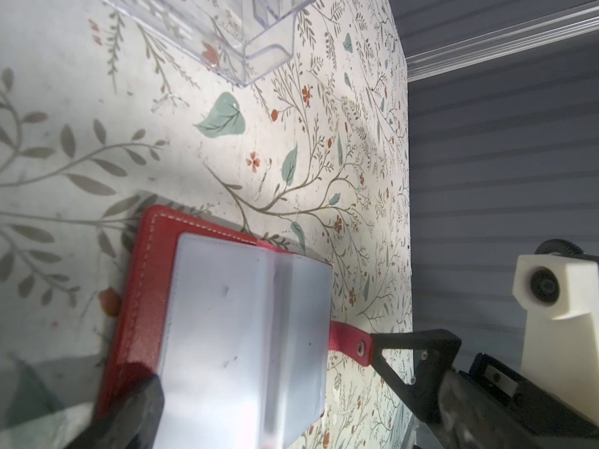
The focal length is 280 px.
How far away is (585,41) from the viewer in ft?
1.794

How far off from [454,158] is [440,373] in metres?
0.549

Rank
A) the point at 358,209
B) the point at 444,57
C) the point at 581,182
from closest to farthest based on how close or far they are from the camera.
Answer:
the point at 358,209, the point at 581,182, the point at 444,57

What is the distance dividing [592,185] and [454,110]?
28.7cm

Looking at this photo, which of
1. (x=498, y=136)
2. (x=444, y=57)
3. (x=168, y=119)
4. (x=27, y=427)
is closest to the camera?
(x=27, y=427)

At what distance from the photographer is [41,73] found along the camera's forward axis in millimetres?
77

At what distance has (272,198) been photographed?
0.170 meters

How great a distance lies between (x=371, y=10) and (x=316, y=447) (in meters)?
0.468

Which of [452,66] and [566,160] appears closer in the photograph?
[566,160]

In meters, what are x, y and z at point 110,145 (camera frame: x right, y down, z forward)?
(-0.061, -0.024, 0.092)

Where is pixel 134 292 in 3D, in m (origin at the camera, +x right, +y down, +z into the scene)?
(-0.053, 0.021, 0.090)

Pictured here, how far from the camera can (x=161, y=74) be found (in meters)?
0.109

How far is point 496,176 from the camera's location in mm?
595

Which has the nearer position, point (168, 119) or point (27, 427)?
point (27, 427)

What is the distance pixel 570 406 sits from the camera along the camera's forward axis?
14.9 cm

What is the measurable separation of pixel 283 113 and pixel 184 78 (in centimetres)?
7.6

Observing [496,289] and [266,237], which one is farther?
[496,289]

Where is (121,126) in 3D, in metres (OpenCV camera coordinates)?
(-0.060, -0.031, 0.095)

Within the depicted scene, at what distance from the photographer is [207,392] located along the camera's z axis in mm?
111

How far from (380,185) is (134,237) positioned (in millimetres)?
354

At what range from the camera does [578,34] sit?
1.812 ft

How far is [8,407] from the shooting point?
0.068 m

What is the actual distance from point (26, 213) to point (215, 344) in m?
0.074
